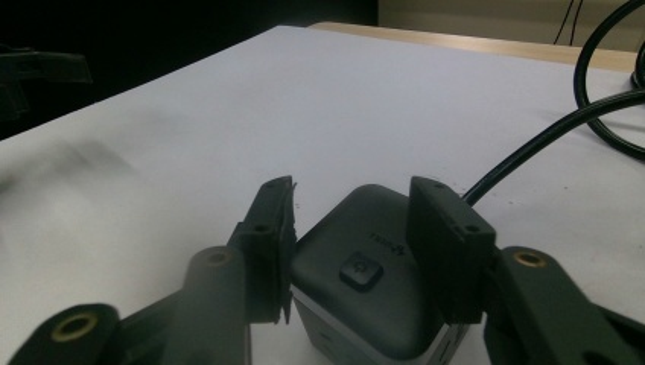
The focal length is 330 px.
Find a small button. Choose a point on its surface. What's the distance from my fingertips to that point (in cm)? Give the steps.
Where the fingertips would meet: at (348, 201), depth ~ 11.2 cm
Small button: at (361, 269), depth ~ 11.2 cm
Forward = object depth - fingertip depth = 11.2 - 11.2 = 0.0 cm
Right of the fingertips ~ 0.5 cm
Down from the fingertips ~ 2.3 cm
Straight-line distance = sqrt(forward**2 + right**2 + down**2) = sqrt(0.0**2 + 0.5**2 + 2.3**2) = 2.4 cm
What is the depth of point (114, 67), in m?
0.720
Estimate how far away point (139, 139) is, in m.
0.350
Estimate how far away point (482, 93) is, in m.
0.301
